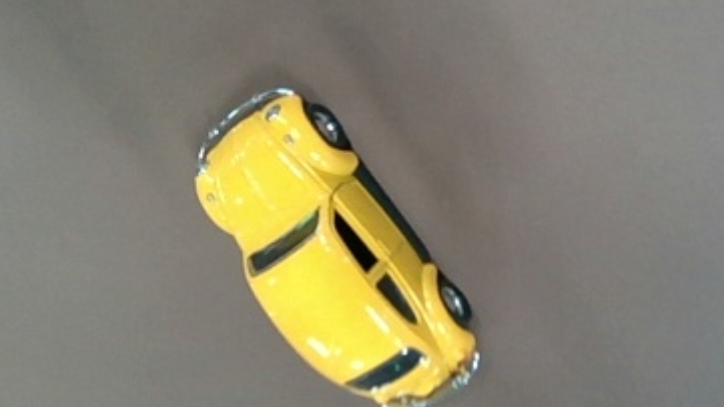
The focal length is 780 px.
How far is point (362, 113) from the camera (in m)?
0.237
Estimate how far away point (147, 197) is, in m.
0.262
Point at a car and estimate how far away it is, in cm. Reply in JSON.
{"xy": [341, 275], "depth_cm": 21.6}
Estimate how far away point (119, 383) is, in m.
0.291
